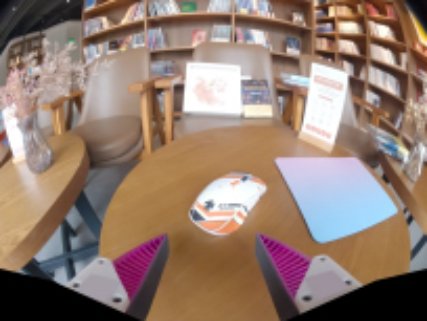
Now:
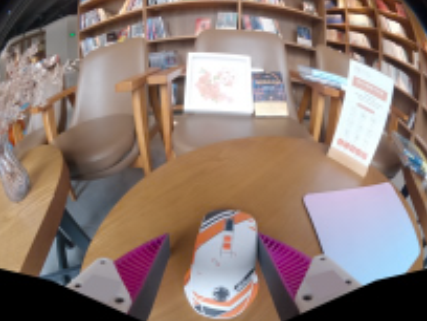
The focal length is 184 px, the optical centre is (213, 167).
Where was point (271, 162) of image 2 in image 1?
[251, 140]
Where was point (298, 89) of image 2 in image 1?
[284, 95]
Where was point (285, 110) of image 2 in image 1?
[270, 111]
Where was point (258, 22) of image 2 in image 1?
[250, 34]
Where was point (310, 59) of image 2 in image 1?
[297, 68]
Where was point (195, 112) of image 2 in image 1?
[193, 113]
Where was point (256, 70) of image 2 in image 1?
[245, 78]
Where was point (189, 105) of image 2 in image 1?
[187, 108]
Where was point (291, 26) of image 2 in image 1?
[281, 37]
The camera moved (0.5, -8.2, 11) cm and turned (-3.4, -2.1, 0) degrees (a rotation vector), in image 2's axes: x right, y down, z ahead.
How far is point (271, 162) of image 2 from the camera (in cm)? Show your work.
Match in image 1: (251, 140)
Lens distortion: small
Corrected for the turn = (251, 140) rotated by (3.4, 2.1, 0) degrees = (259, 128)
Disparity in y = 128 - 162 = -34 px
Pixels from centre = 128 - 167 = -39 px
Depth = (focal length * move down - pixels from centre * move ahead) / disparity = (184 * (-8.2) - (-39) * 11) / (-34) = (-1508.8 - (-429)) / (-34) = -1079.8 / (-34) = 31.8 cm
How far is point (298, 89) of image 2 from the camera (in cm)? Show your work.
Match in image 1: (284, 95)
Lens distortion: too large to triangulate
Estimated depth ≈ 169.0 cm
